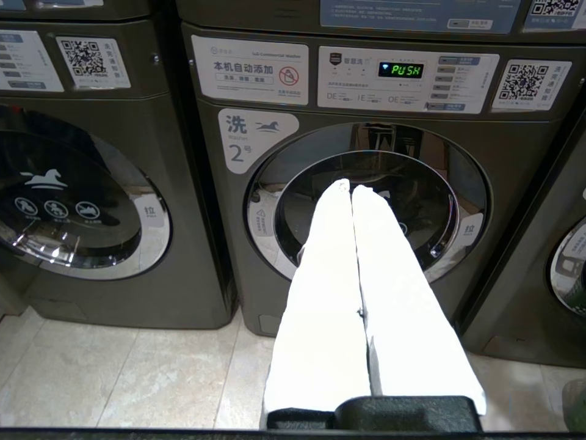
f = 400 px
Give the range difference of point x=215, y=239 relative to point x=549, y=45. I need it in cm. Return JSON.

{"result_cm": 52.4}

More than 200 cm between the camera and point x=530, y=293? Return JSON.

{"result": false}

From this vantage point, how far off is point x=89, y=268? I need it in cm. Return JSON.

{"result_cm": 110.1}

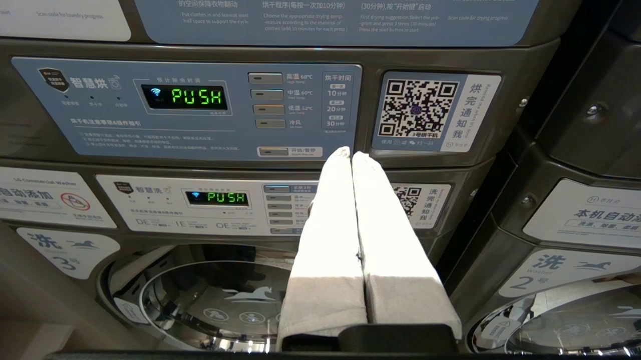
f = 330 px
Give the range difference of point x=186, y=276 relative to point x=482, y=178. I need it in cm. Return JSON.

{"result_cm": 17.9}

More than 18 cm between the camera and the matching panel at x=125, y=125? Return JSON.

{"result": true}

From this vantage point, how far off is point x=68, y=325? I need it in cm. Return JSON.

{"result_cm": 76.0}

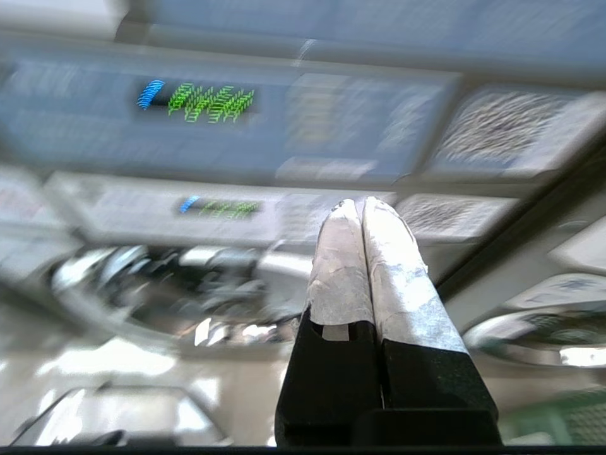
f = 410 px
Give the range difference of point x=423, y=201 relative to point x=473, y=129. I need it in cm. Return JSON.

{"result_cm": 9.5}

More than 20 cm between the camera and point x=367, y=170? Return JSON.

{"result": true}

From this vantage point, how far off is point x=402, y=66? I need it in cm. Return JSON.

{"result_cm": 21.9}

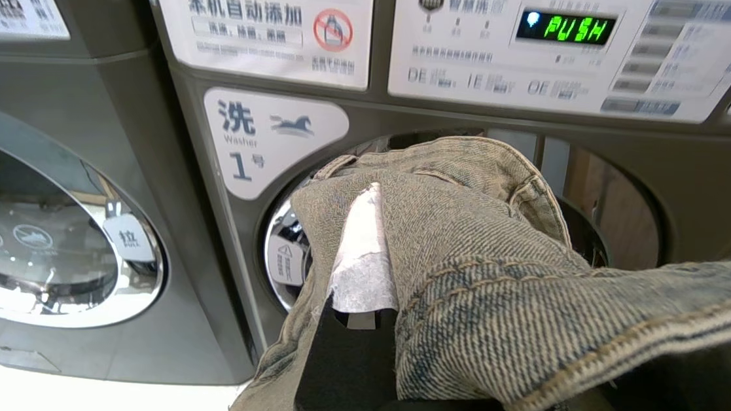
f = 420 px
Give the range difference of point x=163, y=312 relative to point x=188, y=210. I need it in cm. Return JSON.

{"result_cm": 16.6}

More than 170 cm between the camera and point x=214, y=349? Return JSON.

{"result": false}

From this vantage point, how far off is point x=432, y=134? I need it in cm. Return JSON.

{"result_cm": 41.2}

